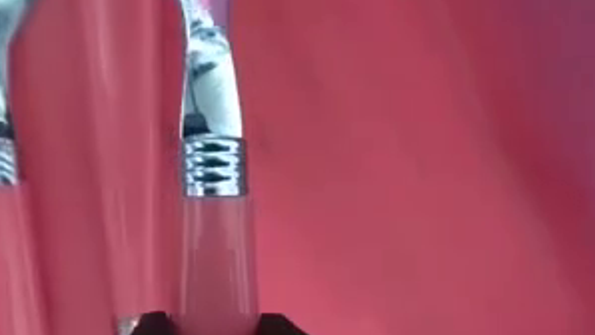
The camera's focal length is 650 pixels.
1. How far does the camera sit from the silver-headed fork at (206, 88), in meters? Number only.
0.107
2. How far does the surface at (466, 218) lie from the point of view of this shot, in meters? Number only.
0.173
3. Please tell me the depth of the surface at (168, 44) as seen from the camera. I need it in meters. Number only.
0.148
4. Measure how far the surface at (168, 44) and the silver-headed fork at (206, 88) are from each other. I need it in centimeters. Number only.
4.6
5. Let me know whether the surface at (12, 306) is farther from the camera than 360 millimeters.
no
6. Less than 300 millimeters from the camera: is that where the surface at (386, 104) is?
yes
